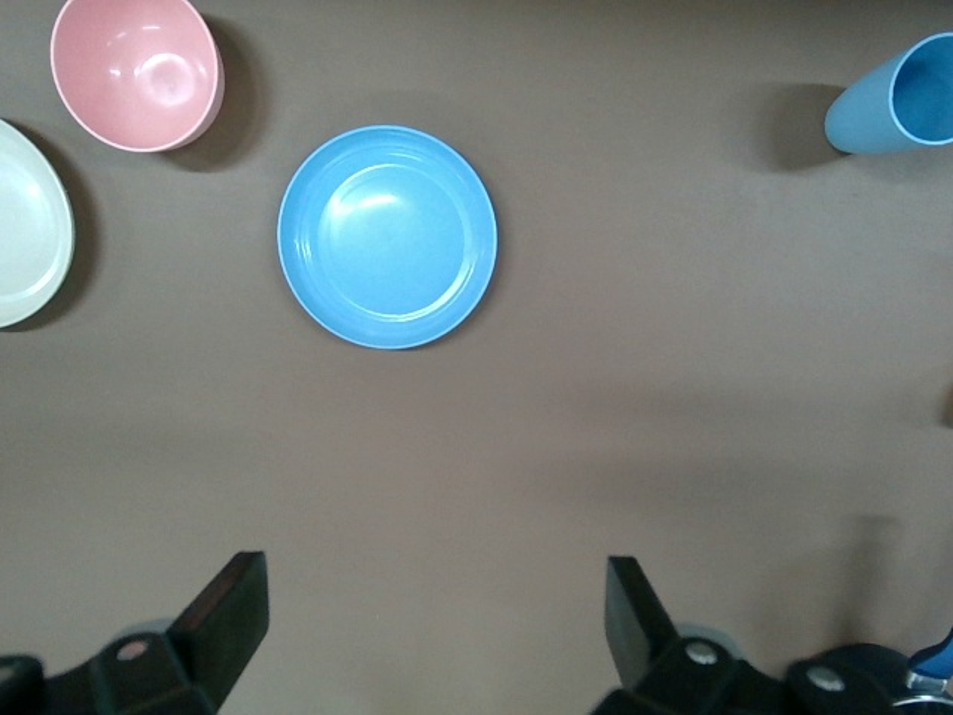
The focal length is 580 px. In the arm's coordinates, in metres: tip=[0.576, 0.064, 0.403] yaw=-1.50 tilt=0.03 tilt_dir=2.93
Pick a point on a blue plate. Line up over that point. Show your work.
Blue plate: at (384, 219)
Going straight down, the gripper lands at: (468, 360)
Gap right in the image: about -0.075 m
Gap up in the image: about 0.135 m
Image right, in the arm's axes = (cos(yaw), sin(yaw)) = (cos(-1.50), sin(-1.50)) = (0.071, -0.997)
Image up, in the arm's axes = (-sin(yaw), cos(yaw)) = (0.997, 0.071)
Move = gap right * image right + gap up * image up = -0.075 * (0.071, -0.997) + 0.135 * (0.997, 0.071) = (0.129, 0.084) m
Target = tip + move = (0.576, 0.064) + (0.129, 0.084) = (0.705, 0.148) m
Length of the move = sqrt(0.129^2 + 0.084^2) = 0.154 m
Lined up before moving (within 0.02 m)? 0.154 >= 0.02, so no
